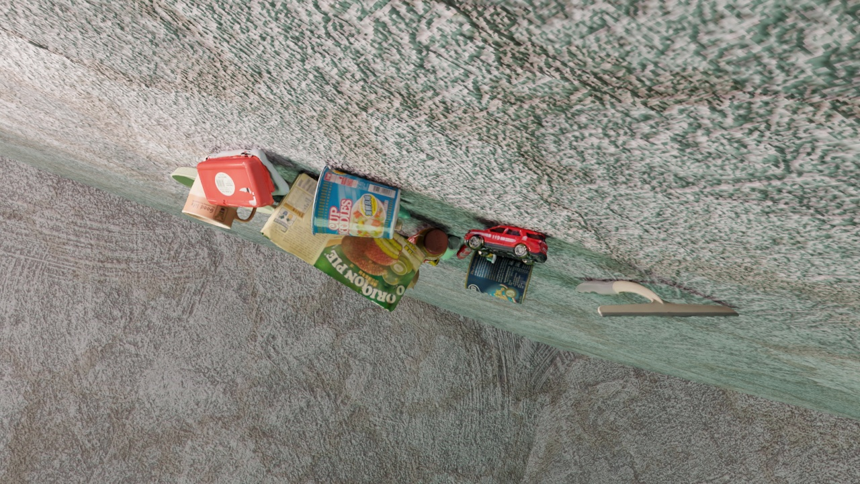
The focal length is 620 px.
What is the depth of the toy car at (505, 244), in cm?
87.1
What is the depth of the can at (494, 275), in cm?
112.3
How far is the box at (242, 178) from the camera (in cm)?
95.2
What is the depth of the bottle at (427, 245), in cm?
108.9
